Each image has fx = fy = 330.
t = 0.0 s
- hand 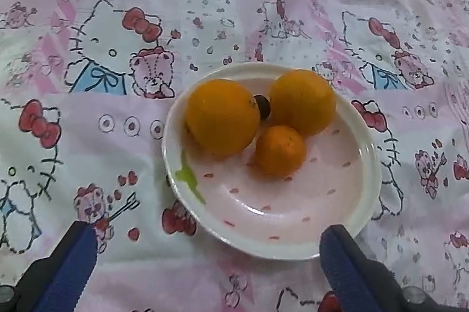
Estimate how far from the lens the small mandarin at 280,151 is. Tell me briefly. 27 centimeters from the camera.
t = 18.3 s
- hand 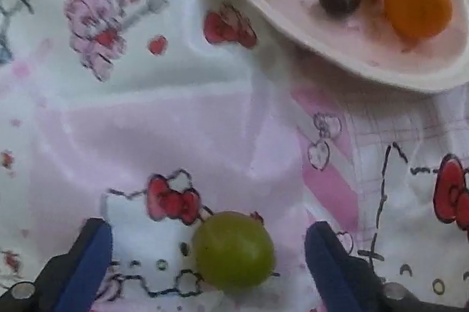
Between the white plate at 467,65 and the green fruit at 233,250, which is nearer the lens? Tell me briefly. The green fruit, it seems.
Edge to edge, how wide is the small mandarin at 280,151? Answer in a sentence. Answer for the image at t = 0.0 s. I'd estimate 4 centimeters.
